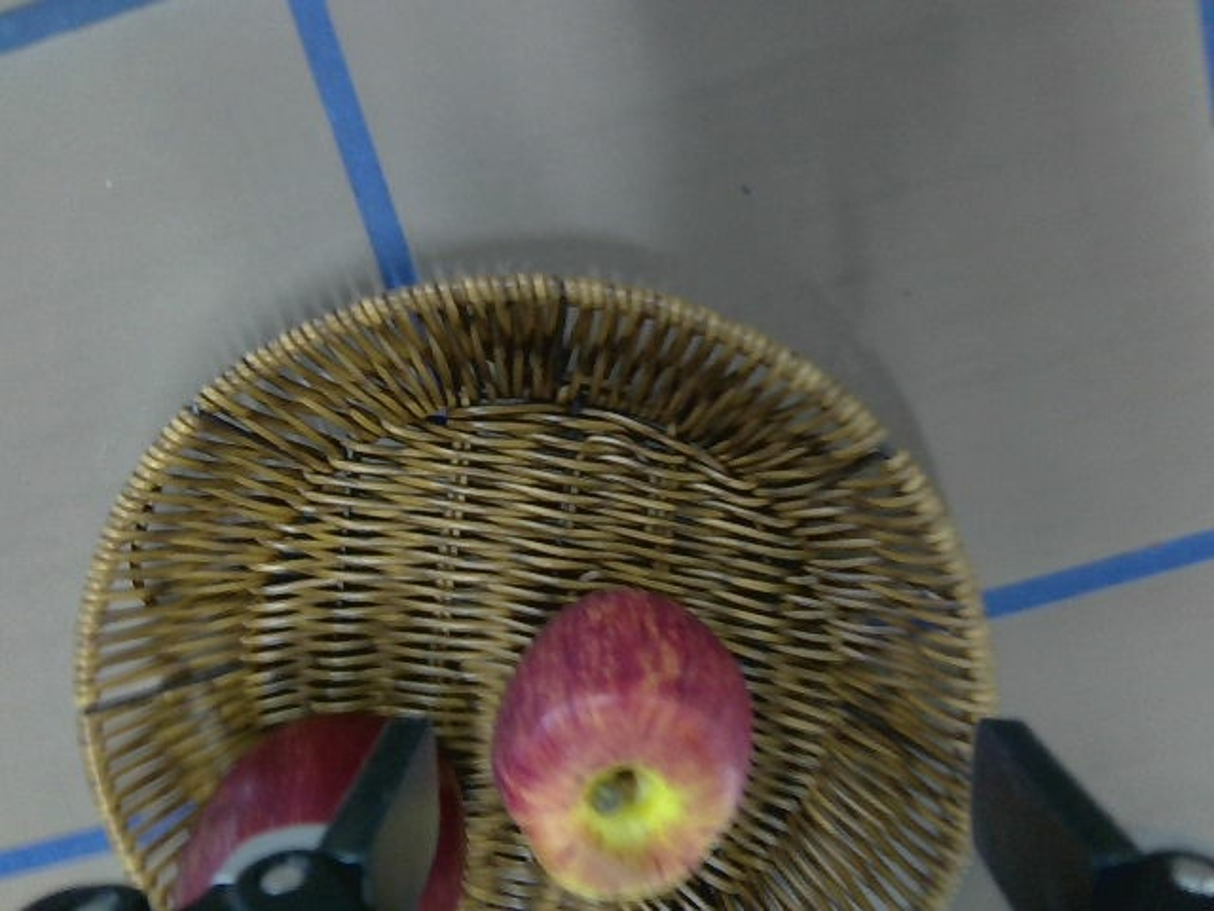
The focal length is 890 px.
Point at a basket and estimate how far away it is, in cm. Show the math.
Pixel: (365, 517)
Edges: (88, 589), (976, 595)
Apparent span = √((976 − 88)² + (595 − 589)²) = 888 px
Actual span ≈ 23.6 cm
Distance = focal length × actual span / apparent span = 890 × 23.6 / 888 = 23.7 cm
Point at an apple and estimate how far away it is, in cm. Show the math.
Pixel: (621, 729)
Edges: (538, 860), (706, 628)
Apparent span = √((706 − 538)² + (860 − 628)²) = 286 px
Actual span ≈ 7.5 cm
Distance = focal length × actual span / apparent span = 890 × 7.5 / 286 = 23.3 cm
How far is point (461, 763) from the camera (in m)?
0.281
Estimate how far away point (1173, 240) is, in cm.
25.4
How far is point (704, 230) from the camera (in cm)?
25.2
